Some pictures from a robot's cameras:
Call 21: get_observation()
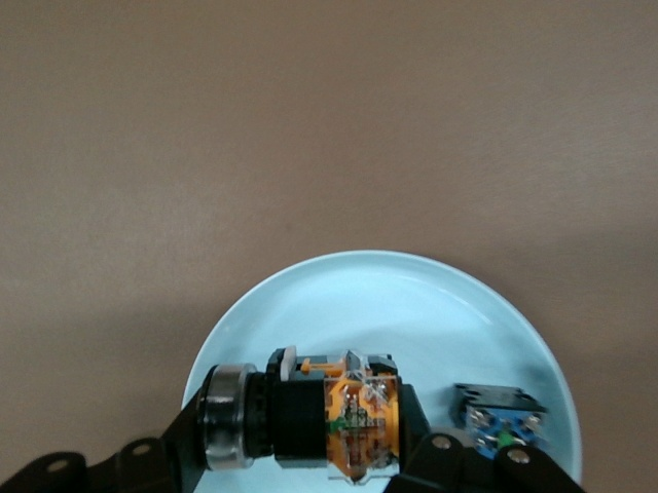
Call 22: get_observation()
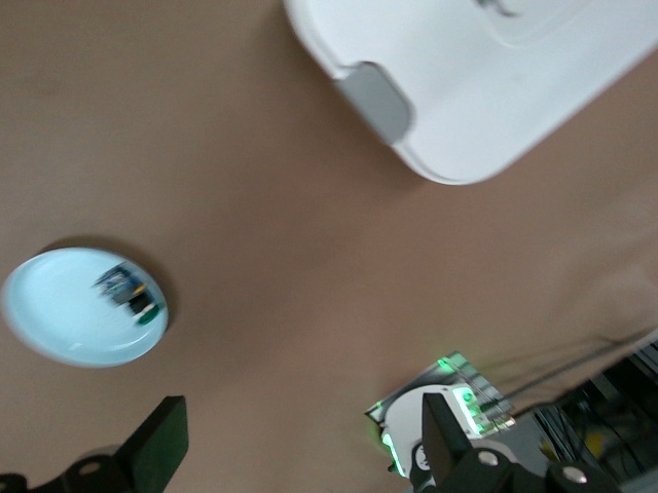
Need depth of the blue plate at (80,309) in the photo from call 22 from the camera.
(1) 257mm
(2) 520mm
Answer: 2
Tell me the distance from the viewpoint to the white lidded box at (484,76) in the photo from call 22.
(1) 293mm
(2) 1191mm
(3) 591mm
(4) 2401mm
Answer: 1
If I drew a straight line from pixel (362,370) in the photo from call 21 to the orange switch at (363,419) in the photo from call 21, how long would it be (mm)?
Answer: 16mm.
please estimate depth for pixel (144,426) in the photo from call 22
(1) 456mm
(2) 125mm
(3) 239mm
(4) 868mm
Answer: 2
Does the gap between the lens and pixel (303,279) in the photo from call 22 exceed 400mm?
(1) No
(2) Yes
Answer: 2
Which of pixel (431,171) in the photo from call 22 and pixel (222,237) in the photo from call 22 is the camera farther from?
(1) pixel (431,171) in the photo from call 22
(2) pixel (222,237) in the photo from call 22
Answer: 2
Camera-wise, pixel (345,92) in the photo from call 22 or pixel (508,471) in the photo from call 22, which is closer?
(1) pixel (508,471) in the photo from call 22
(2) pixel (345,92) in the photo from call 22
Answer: 1
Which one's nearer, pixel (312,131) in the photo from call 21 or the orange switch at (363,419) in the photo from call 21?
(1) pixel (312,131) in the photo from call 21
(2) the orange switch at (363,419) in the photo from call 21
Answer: 2
